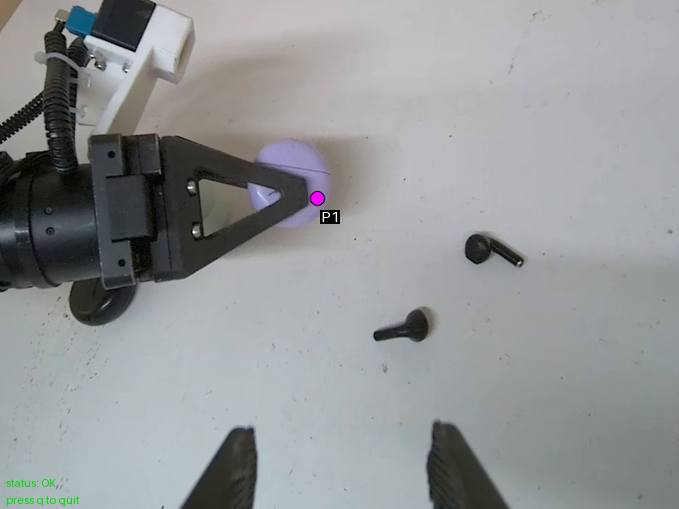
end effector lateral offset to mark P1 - 0.5in to the left
